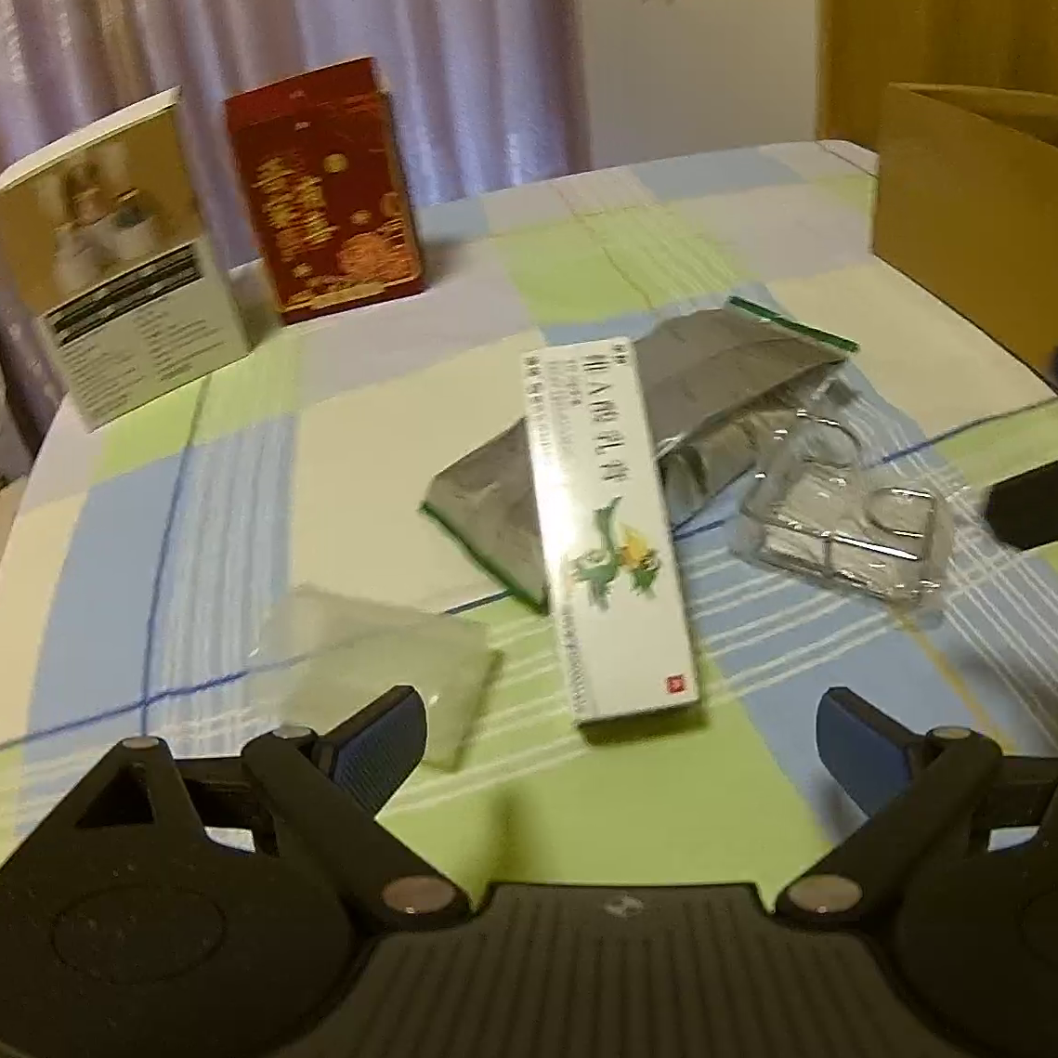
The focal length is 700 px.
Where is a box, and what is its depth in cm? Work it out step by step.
Location: (602, 515)
Endpoints: (543, 539), (667, 517)
Size in the image = √((667 − 543)² + (539 − 517)²) = 126 px
Actual size ≈ 3.9 cm
Depth = focal length × actual size ÷ size in the image = 700 × 3.9 ÷ 126 = 21.7 cm
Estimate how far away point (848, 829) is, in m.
0.19
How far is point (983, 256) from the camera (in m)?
0.34
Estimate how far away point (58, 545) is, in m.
0.29
